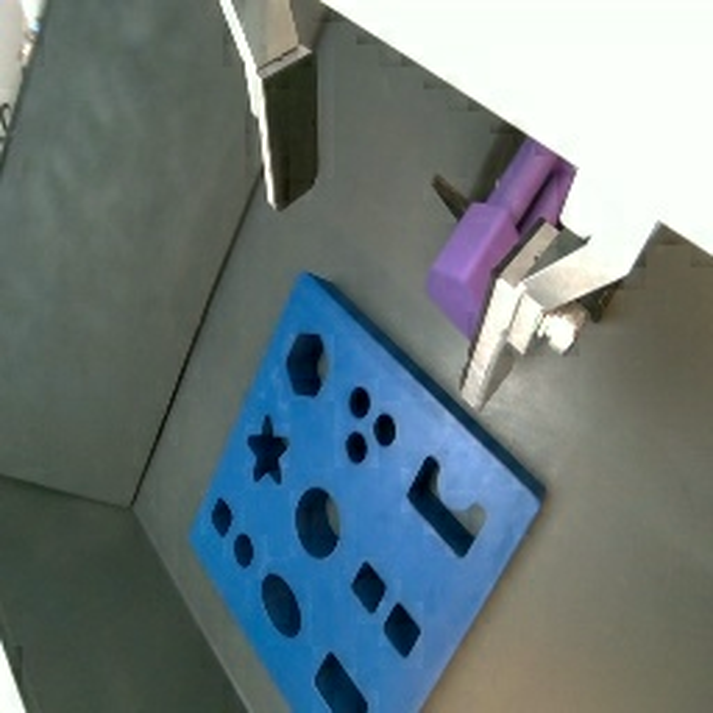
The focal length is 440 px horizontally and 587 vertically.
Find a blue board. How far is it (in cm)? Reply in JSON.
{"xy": [355, 525], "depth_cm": 33.8}
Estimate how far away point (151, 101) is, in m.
0.416
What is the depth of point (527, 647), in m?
0.320
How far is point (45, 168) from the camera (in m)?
0.413
